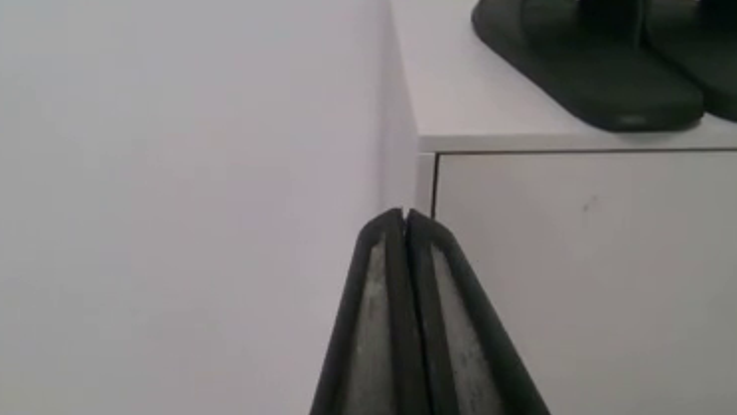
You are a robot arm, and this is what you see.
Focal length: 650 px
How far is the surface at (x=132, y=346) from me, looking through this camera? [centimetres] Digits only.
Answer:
81.1
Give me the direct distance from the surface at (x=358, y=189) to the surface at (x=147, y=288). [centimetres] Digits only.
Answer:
28.5
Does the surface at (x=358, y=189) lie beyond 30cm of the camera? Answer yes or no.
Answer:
yes
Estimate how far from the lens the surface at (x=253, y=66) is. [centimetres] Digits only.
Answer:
63.3
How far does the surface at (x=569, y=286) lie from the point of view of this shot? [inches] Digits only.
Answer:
16.3
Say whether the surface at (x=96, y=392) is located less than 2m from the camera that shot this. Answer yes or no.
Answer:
yes
